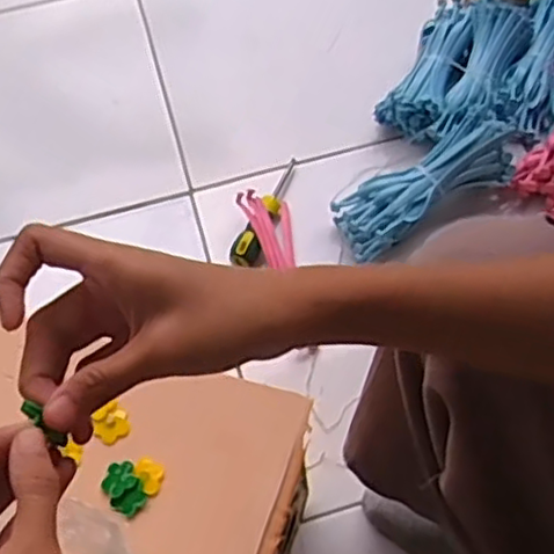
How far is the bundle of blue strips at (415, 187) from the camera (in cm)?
85.2
